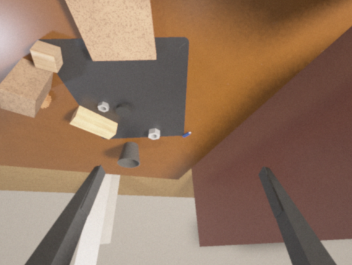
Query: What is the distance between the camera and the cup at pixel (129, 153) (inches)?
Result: 23.8 in.
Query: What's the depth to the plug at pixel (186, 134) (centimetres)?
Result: 60.6 cm.
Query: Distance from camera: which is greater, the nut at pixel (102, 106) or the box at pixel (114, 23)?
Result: The nut.
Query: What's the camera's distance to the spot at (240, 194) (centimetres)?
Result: 66.4 cm.
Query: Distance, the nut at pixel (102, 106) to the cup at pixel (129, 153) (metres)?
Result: 0.208 m.
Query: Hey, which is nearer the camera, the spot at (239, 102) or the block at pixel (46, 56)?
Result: The block at pixel (46, 56).
